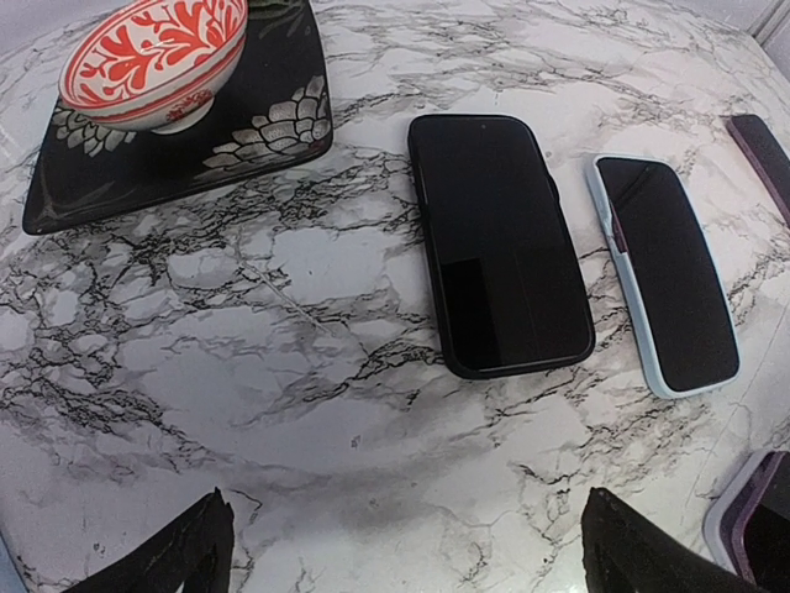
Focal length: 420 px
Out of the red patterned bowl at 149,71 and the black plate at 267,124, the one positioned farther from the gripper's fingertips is the red patterned bowl.
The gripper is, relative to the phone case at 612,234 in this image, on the left.
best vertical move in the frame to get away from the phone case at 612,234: down
